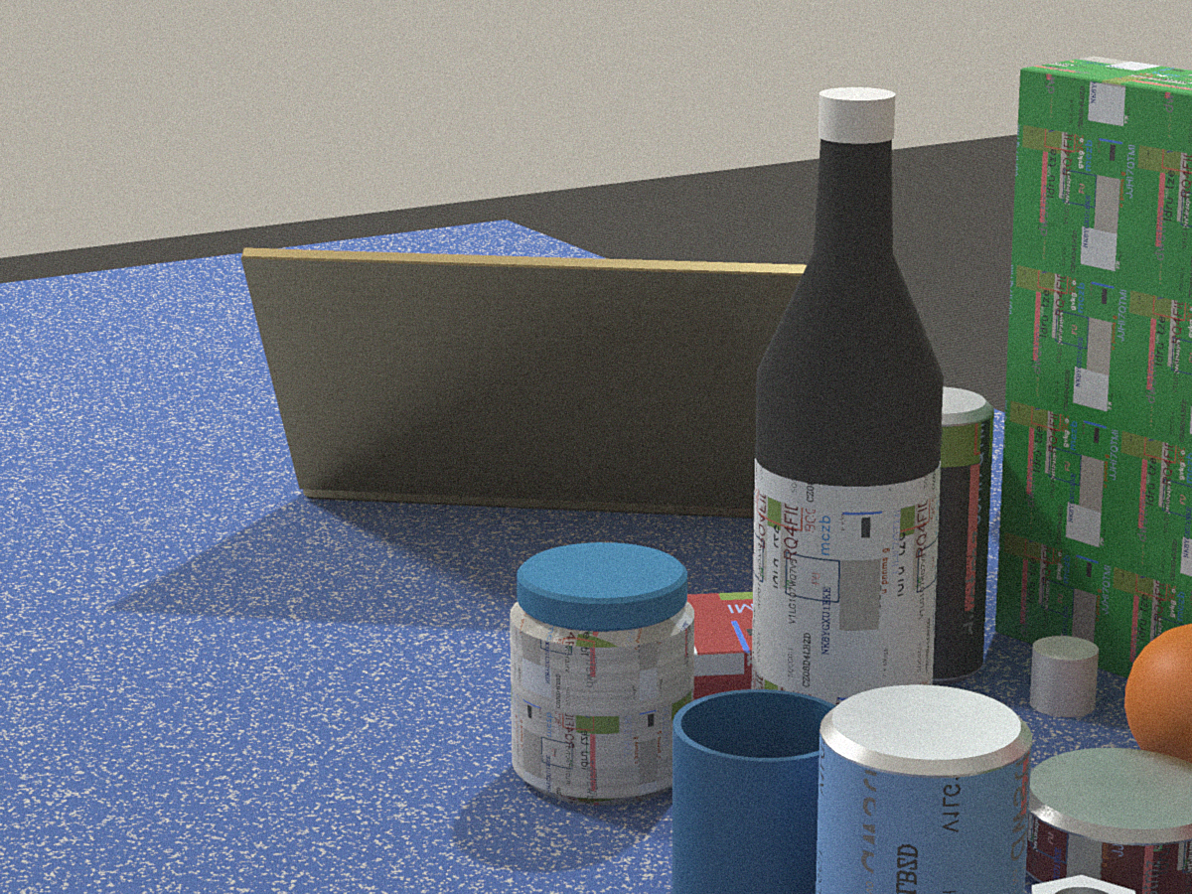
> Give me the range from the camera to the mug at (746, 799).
965mm
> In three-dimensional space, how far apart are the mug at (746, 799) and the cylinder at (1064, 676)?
279mm
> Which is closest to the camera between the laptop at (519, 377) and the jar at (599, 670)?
the jar
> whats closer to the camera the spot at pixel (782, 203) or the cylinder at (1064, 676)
the cylinder at (1064, 676)
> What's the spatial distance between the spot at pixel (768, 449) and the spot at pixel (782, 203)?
4871mm
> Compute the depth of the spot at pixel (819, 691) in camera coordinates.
1072mm
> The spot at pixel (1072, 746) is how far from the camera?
1169mm
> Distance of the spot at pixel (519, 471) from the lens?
1465mm
